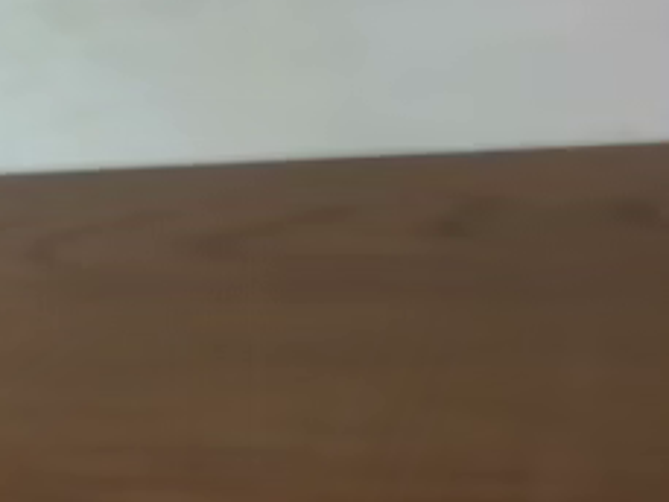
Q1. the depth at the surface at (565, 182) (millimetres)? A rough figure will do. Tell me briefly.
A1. The distance from the camera to the surface at (565, 182) is 587 mm.

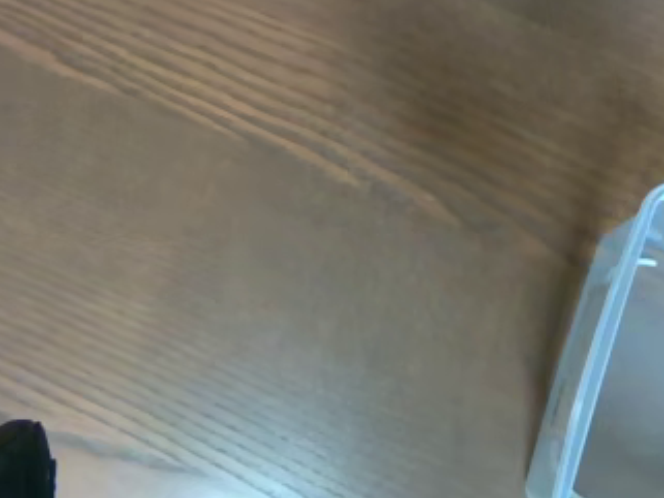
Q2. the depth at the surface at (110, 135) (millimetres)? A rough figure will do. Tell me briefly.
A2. The distance from the camera to the surface at (110, 135) is 411 mm.

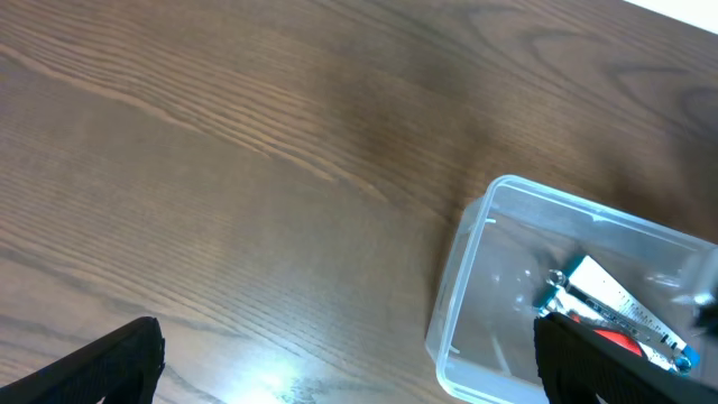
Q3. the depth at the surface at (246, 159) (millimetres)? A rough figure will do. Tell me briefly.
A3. The distance from the camera to the surface at (246, 159) is 395 mm.

